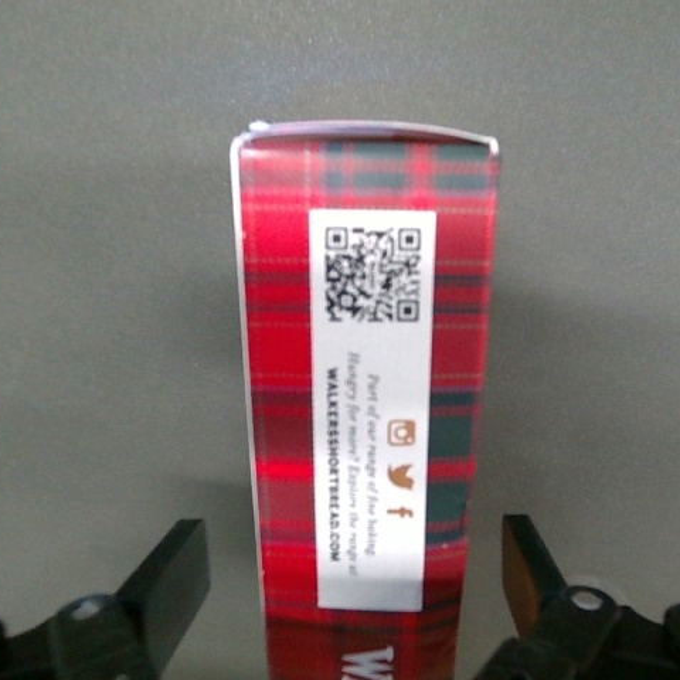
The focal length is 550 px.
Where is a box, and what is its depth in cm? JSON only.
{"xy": [360, 353], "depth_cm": 9.7}
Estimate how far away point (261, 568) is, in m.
0.108
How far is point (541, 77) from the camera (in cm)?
16.9
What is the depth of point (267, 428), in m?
0.100
